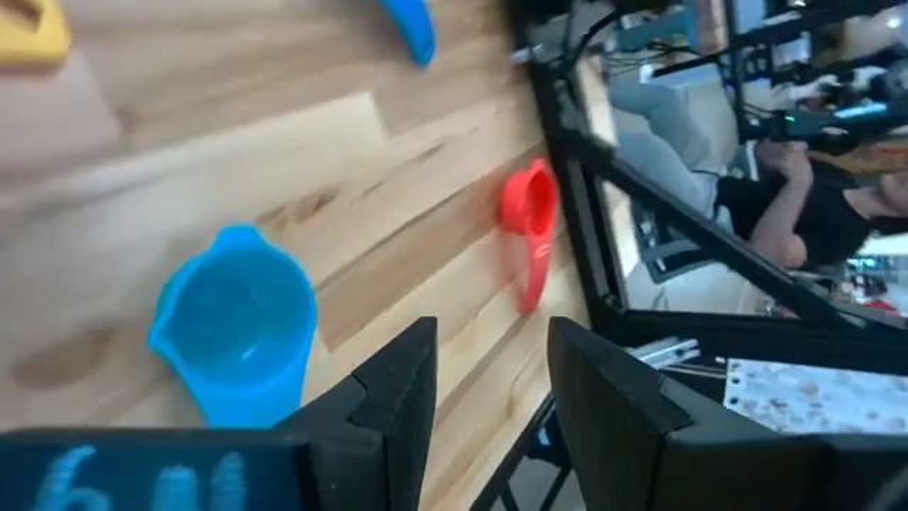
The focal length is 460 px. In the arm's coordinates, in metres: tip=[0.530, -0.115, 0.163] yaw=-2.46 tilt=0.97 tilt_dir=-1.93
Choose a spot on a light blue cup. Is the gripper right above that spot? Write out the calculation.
Light blue cup: pixel (237, 334)
Where the gripper would land: (213, 319)
Offset right in the image ≈ 0.013 m
Offset up in the image ≈ -0.008 m
Image right, in the arm's axes = (cos(yaw), sin(yaw)) = (cos(-2.46), sin(-2.46)) = (-0.777, -0.630)
Image up, in the arm's axes = (-sin(yaw), cos(yaw)) = (0.630, -0.777)
Move = offset right × image right + offset up × image up = 0.013 × (-0.777, -0.630) + (-0.008) × (0.630, -0.777) = (-0.015, -0.002) m
Target = tip + move = (0.530, -0.115) + (-0.015, -0.002) = (0.515, -0.117) m
Length of the move = √((-0.015)² + (-0.002)²) = 0.015 m
Lined up (within 0.02 m)? 0.015 < 0.02, so yes
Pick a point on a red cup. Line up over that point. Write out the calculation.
Red cup: pixel (528, 217)
Where the gripper would land: (213, 319)
Offset right in the image ≈ 0.255 m
Offset up in the image ≈ 0.079 m
Image right, in the arm's axes = (cos(yaw), sin(yaw)) = (cos(-2.46), sin(-2.46)) = (-0.777, -0.630)
Image up, in the arm's axes = (-sin(yaw), cos(yaw)) = (0.630, -0.777)
Move = offset right × image right + offset up × image up = 0.255 × (-0.777, -0.630) + 0.079 × (0.630, -0.777) = (-0.148, -0.222) m
Target = tip + move = (0.530, -0.115) + (-0.148, -0.222) = (0.382, -0.337) m
Length of the move = √((-0.148)² + (-0.222)²) = 0.267 m
Lined up already (within 0.02 m)? 0.267 ≥ 0.02, so no
